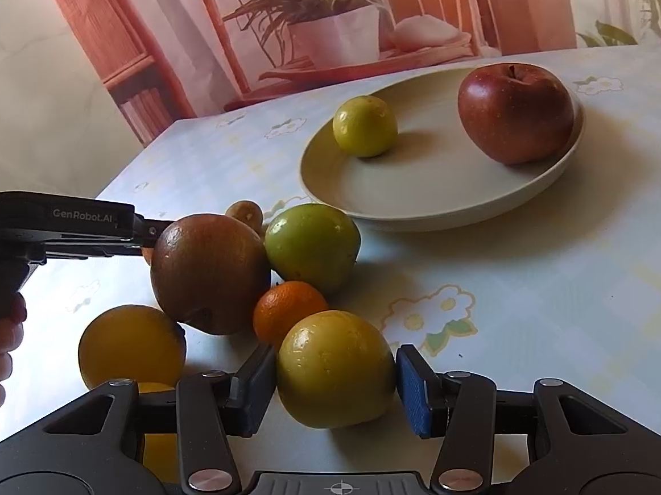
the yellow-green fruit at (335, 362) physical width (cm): 3.6
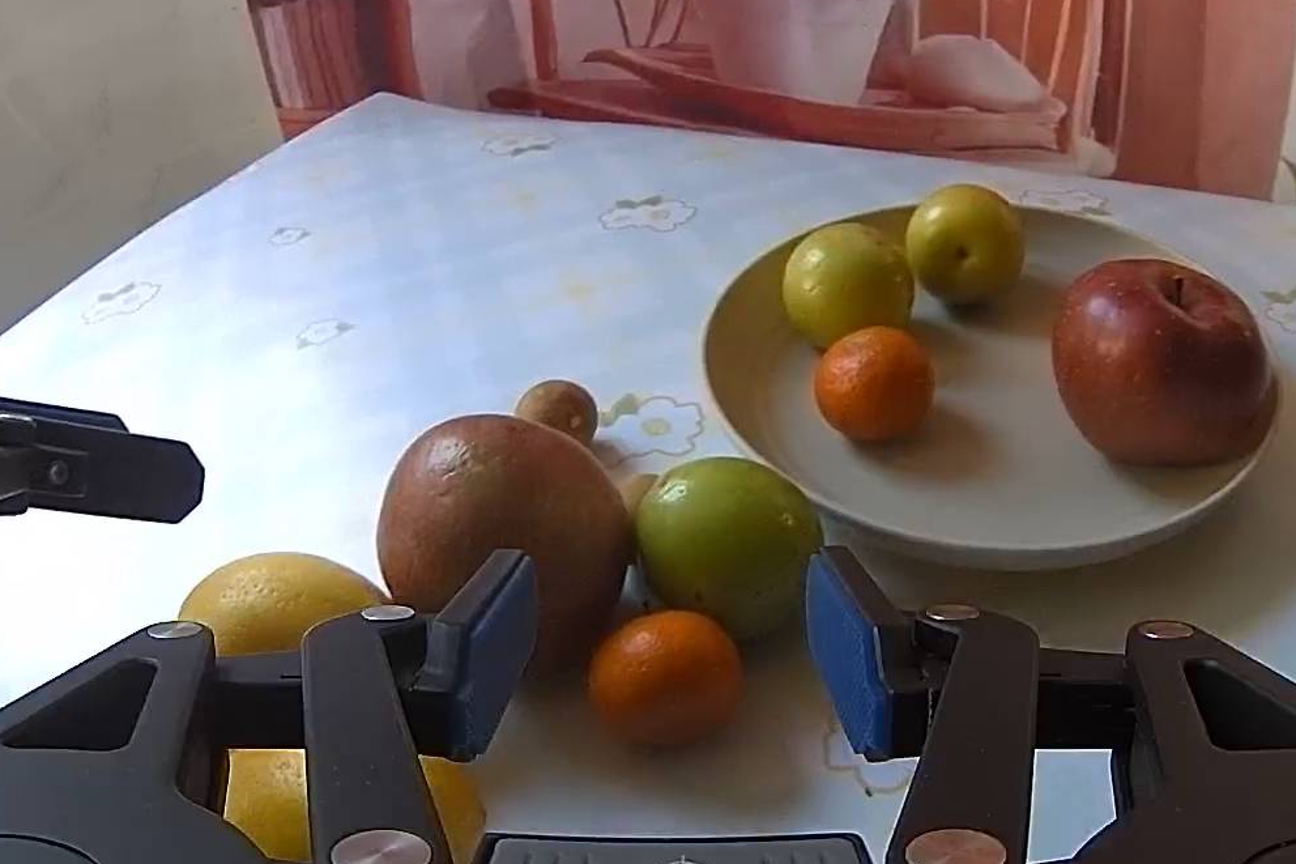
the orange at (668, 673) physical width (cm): 3.5
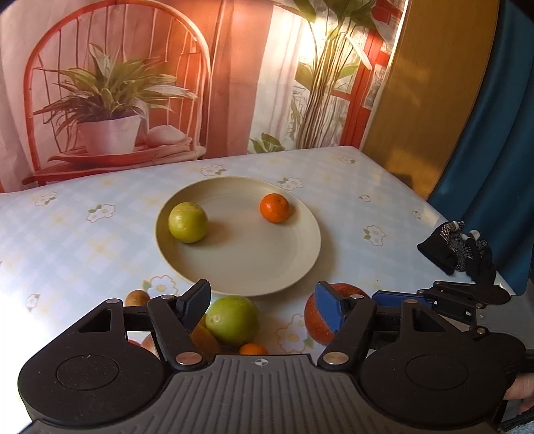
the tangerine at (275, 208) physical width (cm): 3.9
